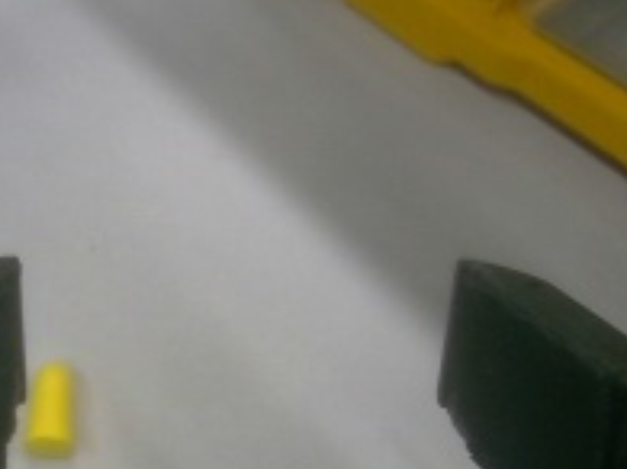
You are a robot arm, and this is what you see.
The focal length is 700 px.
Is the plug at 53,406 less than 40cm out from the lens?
Yes.
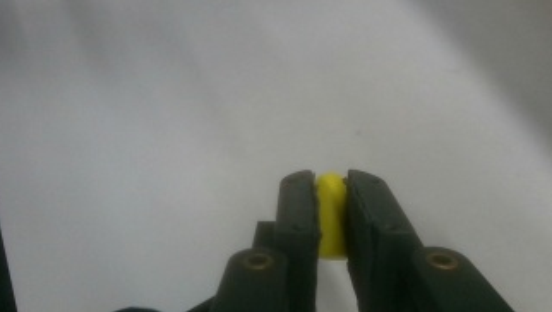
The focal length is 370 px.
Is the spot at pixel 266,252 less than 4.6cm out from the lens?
No.
